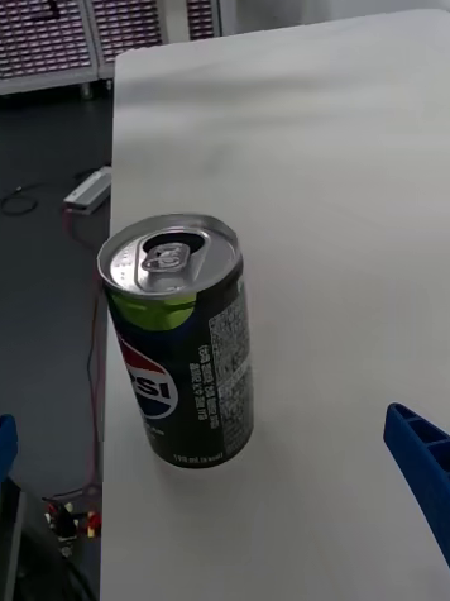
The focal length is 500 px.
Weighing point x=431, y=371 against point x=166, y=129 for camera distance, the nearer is point x=431, y=371.
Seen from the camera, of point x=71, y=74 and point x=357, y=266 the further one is point x=71, y=74.
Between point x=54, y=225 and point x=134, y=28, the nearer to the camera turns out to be point x=54, y=225.
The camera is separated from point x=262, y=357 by 10.9 inches.
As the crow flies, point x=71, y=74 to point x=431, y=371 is 140.4 inches.
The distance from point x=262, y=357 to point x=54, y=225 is 75.5 inches.
